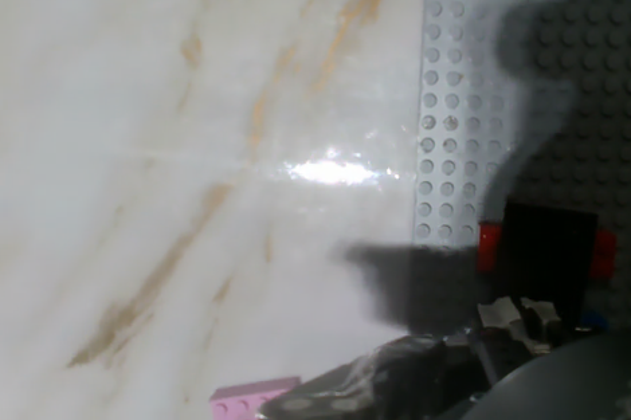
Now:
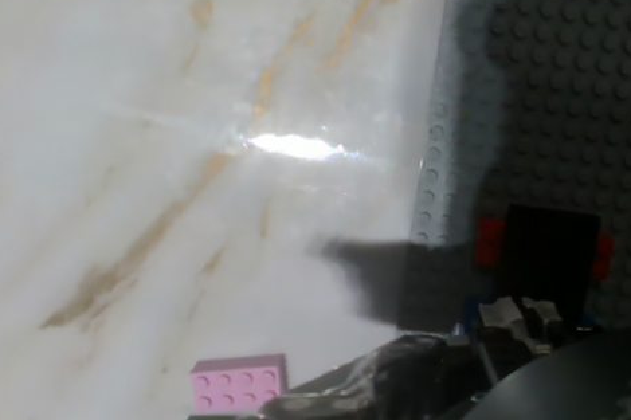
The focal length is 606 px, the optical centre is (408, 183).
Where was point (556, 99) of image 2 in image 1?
[544, 100]
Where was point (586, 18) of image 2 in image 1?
[565, 16]
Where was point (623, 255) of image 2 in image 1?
[630, 251]
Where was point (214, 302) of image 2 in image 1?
[227, 330]
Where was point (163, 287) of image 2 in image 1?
[178, 319]
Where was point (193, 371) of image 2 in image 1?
[213, 398]
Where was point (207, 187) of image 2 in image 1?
[211, 218]
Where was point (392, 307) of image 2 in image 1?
[402, 320]
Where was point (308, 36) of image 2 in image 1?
[293, 63]
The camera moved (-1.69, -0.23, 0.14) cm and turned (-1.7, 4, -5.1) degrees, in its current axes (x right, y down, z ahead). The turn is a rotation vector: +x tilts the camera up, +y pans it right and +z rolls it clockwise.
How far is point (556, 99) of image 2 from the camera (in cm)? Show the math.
In image 1: (544, 100)
Lens distortion: small
With the camera's turn undone = (544, 100) rotated by (1.7, -4, 5.1) degrees = (508, 93)
Disparity in x = 508 - 556 = -48 px
Pixels from centre = 508 - 408 = 100 px
Depth = (focal length * move right - pixels from centre * move ahead) / disparity = (606 * (-1.69) - 100 * 0.14) / (-48) = (-1024.14 - 14) / (-48) = -1038.14 / (-48) = 21.6 cm
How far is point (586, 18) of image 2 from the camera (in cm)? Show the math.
In image 1: (565, 16)
Lens distortion: small
With the camera's turn undone = (565, 16) rotated by (1.7, -4, 5.1) degrees = (537, 12)
Disparity in x = 537 - 586 = -49 px
Pixels from centre = 537 - 408 = 129 px
Depth = (focal length * move right - pixels from centre * move ahead) / disparity = (606 * (-1.69) - 129 * 0.14) / (-49) = (-1024.14 - 18.06) / (-49) = -1042.2 / (-49) = 21.3 cm
